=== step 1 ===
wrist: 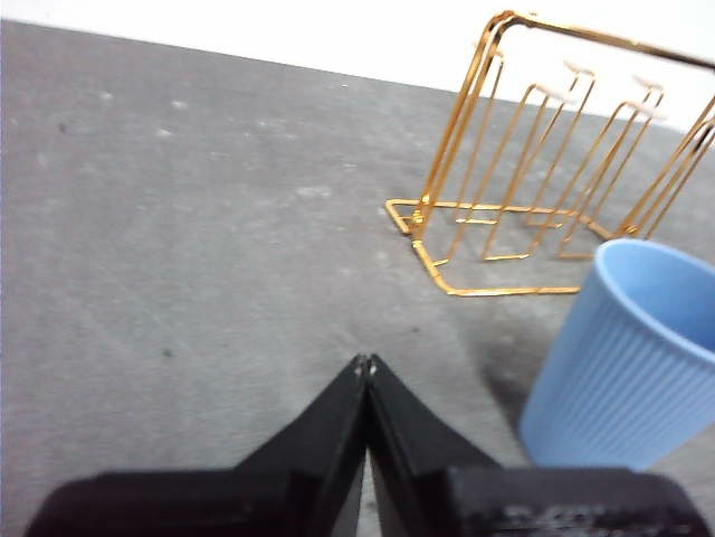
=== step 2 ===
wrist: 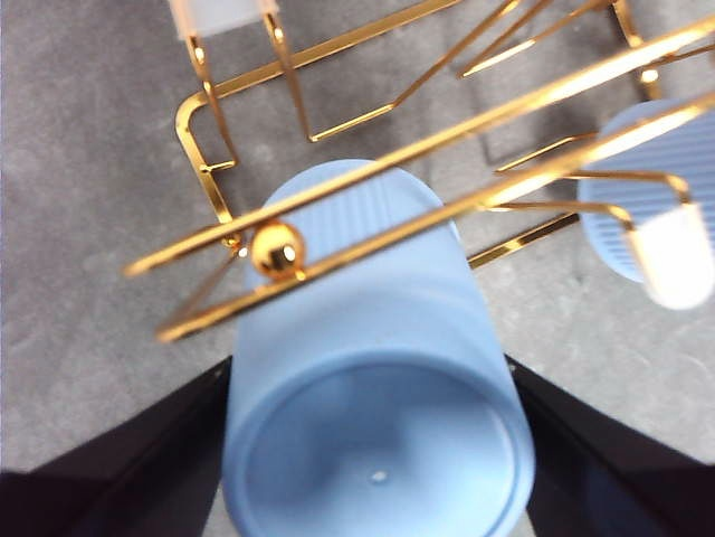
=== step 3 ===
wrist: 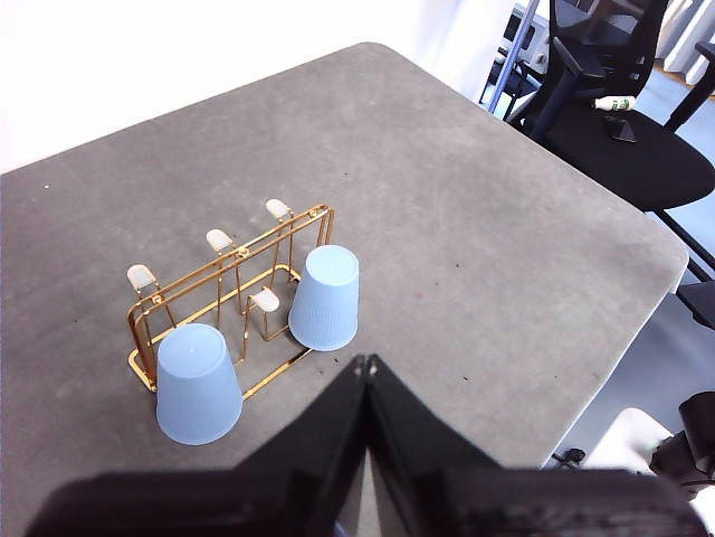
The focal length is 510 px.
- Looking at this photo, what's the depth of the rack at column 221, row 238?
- 54.0 cm.
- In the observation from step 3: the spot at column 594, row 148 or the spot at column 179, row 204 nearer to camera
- The spot at column 179, row 204.
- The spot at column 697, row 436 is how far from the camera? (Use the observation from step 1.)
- 31.1 cm.
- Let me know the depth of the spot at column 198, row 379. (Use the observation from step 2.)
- 11.7 cm.
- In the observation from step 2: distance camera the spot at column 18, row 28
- 23.4 cm.
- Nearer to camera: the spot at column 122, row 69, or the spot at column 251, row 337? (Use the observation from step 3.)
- The spot at column 251, row 337.
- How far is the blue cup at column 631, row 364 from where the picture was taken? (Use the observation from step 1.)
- 20.3 cm.
